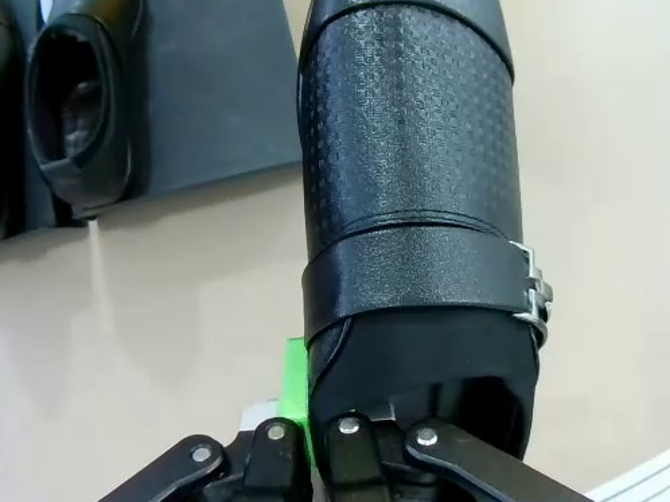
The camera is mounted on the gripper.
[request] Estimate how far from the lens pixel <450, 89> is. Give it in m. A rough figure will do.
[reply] 0.13 m
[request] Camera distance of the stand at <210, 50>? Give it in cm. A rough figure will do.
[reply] 38 cm
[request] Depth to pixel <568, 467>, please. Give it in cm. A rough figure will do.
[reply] 38 cm
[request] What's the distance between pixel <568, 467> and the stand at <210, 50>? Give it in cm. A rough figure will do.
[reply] 48 cm
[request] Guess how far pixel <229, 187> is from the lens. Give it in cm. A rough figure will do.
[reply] 44 cm
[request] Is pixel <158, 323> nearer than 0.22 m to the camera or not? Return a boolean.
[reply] false
